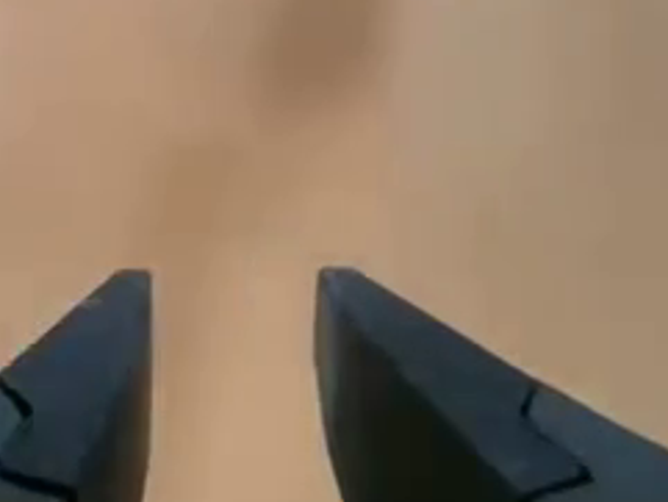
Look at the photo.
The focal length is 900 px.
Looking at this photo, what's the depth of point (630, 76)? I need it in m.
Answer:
0.303
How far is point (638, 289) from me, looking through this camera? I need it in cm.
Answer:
27.2
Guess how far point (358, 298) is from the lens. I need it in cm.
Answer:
10.1
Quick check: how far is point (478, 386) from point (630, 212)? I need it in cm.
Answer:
21.6
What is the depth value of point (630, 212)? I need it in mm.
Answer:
283
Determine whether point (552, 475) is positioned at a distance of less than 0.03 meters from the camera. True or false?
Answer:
false
